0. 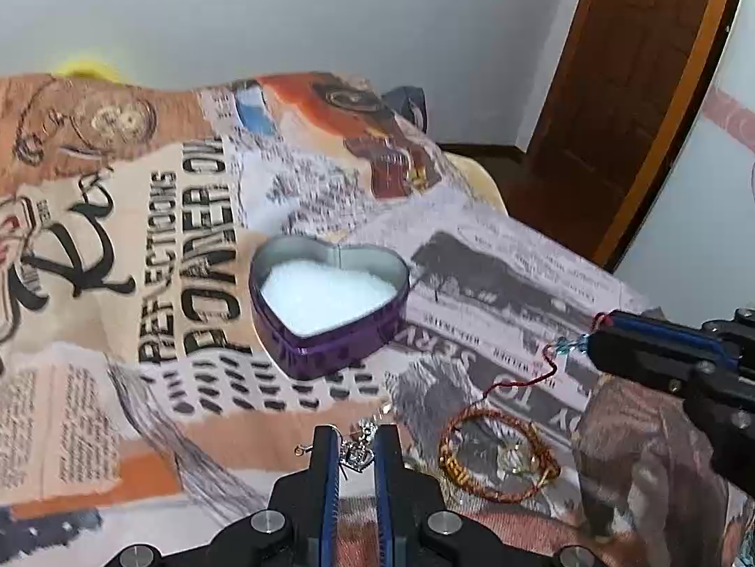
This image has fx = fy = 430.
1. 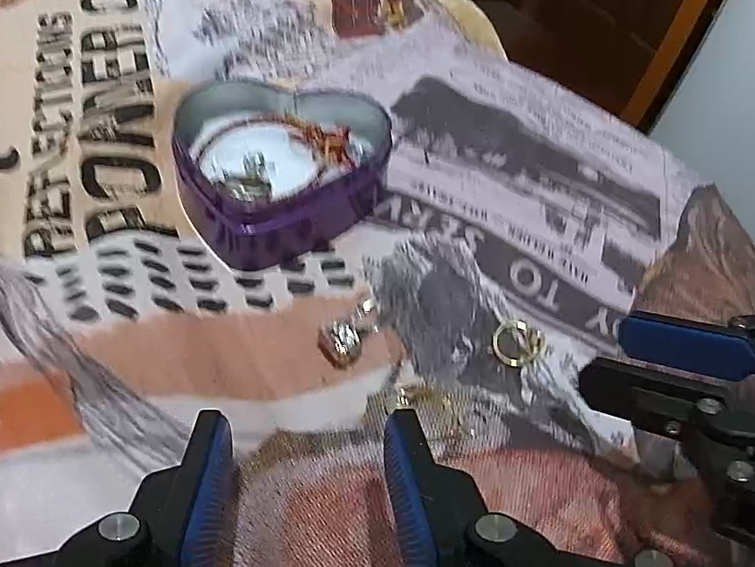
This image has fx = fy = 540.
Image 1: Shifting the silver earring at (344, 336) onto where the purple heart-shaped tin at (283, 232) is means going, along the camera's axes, 2.3 cm left, 4.0 cm up and 1.5 cm forward.
